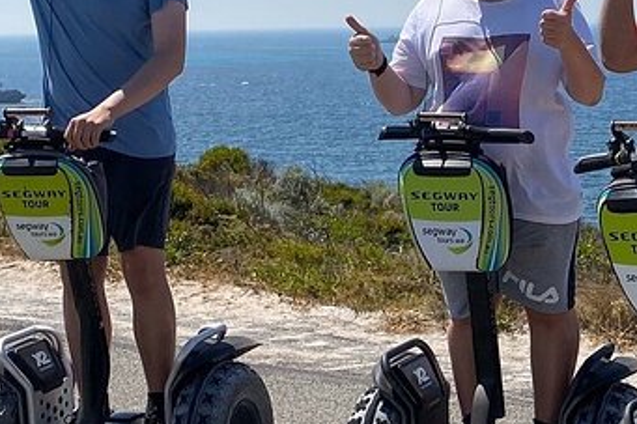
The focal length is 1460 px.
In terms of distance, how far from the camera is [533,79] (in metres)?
4.52

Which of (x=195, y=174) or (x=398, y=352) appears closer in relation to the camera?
(x=398, y=352)

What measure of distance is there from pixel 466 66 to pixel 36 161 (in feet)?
4.71

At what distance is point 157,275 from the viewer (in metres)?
5.27

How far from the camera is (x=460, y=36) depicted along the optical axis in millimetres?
4594

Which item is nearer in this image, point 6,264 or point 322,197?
point 6,264

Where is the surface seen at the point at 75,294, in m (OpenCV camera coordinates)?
(-0.83, 0.28, 5.04)

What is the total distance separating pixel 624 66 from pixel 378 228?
11.3m

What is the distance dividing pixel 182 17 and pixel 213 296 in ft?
15.1

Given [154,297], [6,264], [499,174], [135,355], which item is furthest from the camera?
[6,264]

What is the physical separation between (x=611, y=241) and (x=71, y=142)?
1910 millimetres

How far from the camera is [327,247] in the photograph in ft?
37.5

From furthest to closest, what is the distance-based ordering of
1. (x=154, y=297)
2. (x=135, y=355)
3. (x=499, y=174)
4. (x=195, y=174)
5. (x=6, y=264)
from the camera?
(x=195, y=174) → (x=6, y=264) → (x=135, y=355) → (x=154, y=297) → (x=499, y=174)

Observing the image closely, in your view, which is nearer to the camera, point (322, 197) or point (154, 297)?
point (154, 297)

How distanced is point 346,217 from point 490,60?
40.6ft

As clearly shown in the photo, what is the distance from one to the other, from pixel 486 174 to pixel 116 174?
1.47 m

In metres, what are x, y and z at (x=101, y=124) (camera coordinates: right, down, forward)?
(-0.69, -0.28, 4.71)

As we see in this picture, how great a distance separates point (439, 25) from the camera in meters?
4.66

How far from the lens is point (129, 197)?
5.15m

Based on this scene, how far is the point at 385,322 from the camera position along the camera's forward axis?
8447 millimetres

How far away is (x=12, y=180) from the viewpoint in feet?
15.9

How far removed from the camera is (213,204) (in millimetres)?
14541

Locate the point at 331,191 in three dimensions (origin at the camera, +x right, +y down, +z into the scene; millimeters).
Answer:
(189, -296, 20966)
